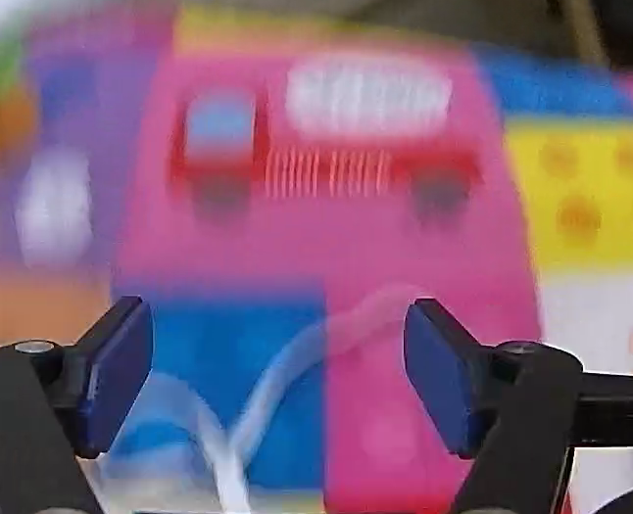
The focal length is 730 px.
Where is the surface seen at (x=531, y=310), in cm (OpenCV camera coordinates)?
(9.6, 2.6, 31.9)

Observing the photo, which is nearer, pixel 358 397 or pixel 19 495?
pixel 19 495

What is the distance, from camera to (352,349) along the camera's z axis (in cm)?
31.5

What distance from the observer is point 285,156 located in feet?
1.194

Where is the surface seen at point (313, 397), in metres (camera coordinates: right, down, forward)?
(-0.001, 0.059, 0.305)

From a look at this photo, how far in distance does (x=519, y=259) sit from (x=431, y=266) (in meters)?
0.042

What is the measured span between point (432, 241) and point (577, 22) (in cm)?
42.8

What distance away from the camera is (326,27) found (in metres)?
0.834

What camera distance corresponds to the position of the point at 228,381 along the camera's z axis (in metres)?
0.310

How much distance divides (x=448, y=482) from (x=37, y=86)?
31.3 centimetres

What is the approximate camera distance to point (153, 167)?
36.2 centimetres

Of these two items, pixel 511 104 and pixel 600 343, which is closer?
pixel 600 343

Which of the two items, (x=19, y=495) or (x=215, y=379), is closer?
(x=19, y=495)

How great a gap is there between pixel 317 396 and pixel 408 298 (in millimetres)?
60

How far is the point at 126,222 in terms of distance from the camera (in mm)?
345

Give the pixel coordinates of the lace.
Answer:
(267, 397)

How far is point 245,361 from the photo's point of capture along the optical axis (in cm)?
31.4

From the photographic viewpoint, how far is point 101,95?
1.294 feet
